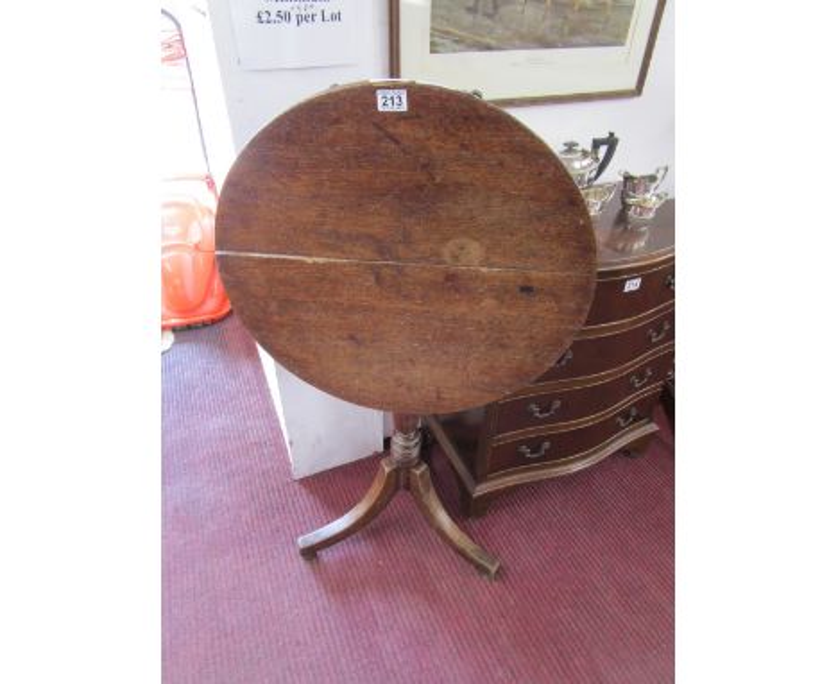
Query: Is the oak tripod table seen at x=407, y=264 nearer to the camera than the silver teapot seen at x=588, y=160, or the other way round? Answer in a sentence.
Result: Weighing the silver teapot seen at x=588, y=160 against the oak tripod table seen at x=407, y=264 for camera distance, the nearer is the oak tripod table.
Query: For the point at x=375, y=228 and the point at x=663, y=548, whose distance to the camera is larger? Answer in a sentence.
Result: Seen from the camera, of the point at x=375, y=228 and the point at x=663, y=548 the further one is the point at x=663, y=548.
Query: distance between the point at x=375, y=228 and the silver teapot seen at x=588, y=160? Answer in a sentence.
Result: In the real scene, the point at x=375, y=228 and the silver teapot seen at x=588, y=160 are separated by 0.68 m, point to point.
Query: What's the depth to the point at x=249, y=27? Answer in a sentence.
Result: From the lens, the point at x=249, y=27 is about 1.28 m away.
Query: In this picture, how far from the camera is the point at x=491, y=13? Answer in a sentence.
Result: The distance from the camera to the point at x=491, y=13 comes out to 1.56 m.
